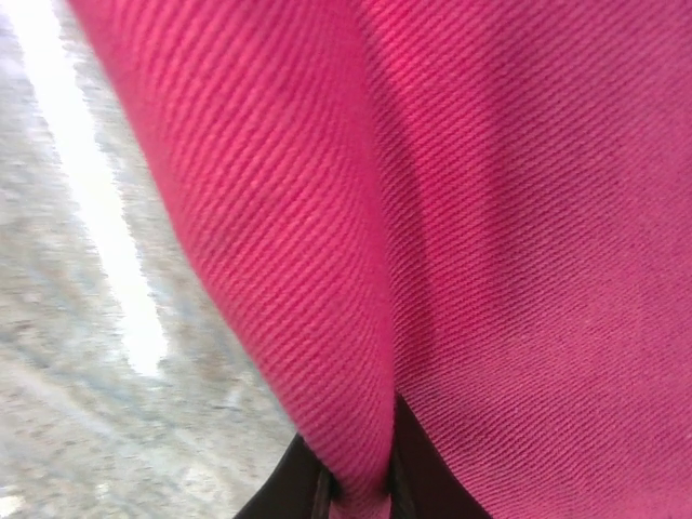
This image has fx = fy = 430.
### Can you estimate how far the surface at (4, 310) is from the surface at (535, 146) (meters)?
Around 0.111 meters.

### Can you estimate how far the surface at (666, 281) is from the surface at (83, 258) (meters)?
Around 0.123 meters.

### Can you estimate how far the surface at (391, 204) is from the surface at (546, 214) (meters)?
Around 0.032 meters.

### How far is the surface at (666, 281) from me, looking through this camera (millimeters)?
Around 93 millimeters.

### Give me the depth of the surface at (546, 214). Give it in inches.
Around 3.4 inches.

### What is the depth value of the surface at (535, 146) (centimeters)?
Around 8.1 centimeters.

